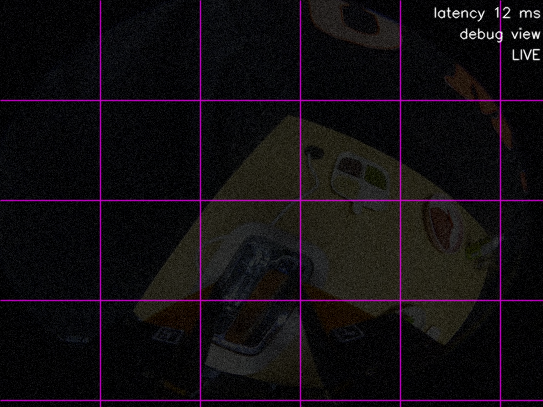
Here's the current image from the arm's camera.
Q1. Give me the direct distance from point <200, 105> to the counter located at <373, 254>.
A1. Around 29.1 inches

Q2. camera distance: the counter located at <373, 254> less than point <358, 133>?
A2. Yes

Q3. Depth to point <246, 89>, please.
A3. Around 23.2 inches

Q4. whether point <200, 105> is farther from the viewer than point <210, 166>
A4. No

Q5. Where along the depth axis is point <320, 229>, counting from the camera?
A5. Around 14.5 inches

